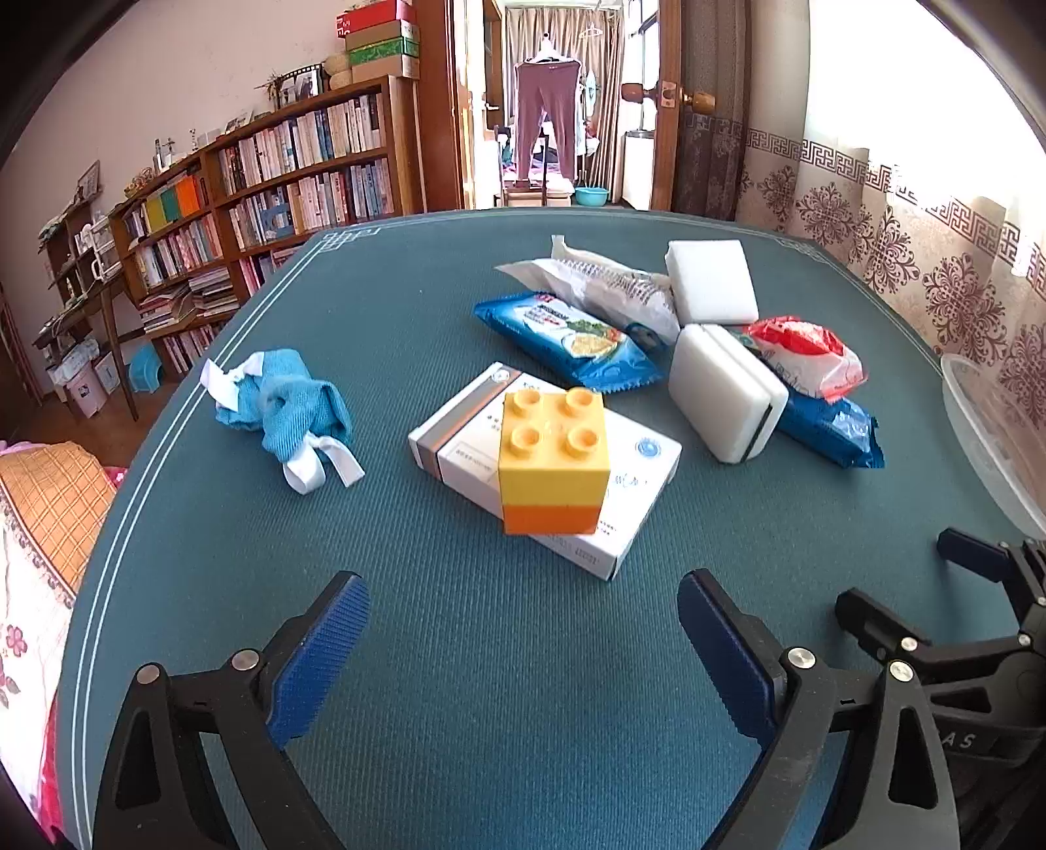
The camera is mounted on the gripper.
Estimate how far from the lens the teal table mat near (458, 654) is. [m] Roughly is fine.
0.13 metres
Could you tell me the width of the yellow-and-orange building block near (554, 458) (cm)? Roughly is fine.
3 centimetres
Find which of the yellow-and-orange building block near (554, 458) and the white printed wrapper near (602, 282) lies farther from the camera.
the white printed wrapper
